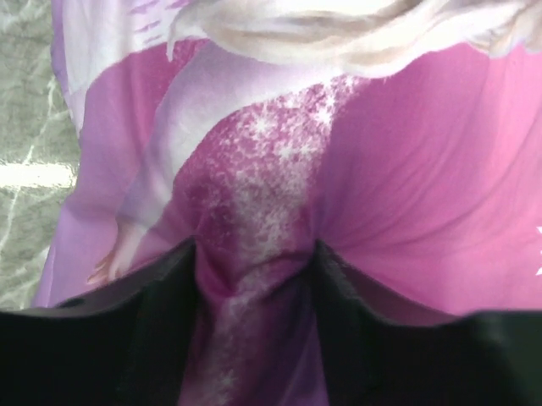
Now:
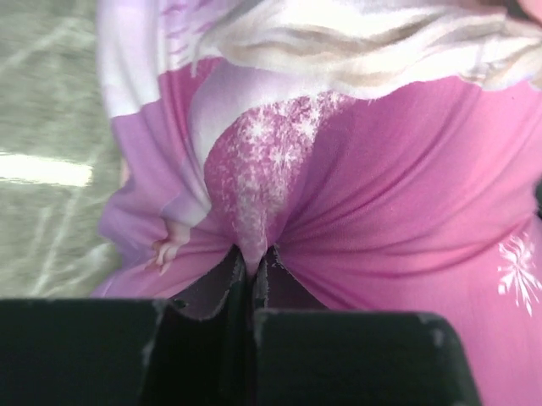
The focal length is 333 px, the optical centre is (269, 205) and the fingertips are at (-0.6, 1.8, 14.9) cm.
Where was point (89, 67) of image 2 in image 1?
[12, 52]
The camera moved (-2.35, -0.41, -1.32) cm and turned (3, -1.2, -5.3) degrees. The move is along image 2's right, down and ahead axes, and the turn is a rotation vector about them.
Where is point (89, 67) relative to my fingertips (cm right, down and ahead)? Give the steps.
Same point in image 1: (12, 52)
Lens distortion: small
With the camera's turn undone = (12, 52) rotated by (-3, 1.2, 5.3) degrees = (43, 53)
Disparity in x = 43 − 89 = -46 px
Pixels from centre = 43 − 269 = -226 px
Depth = (focal length × move right − pixels from centre × move ahead) / disparity = (333 × (-2.35) − (-226) × (-1.32)) / (-46) = (-782.55 − 298.32) / (-46) = -1080.87 / (-46) = 23.5 cm
Right of the camera ≈ -12.9 cm
Down from the camera ≈ -9.9 cm
Offset = (right, down, depth) − fingertips = (-12.9, -9.9, 23.5) − (-0.6, 1.8, 14.9) = (-12.3, -11.7, 8.6) cm
Between the fingers? no
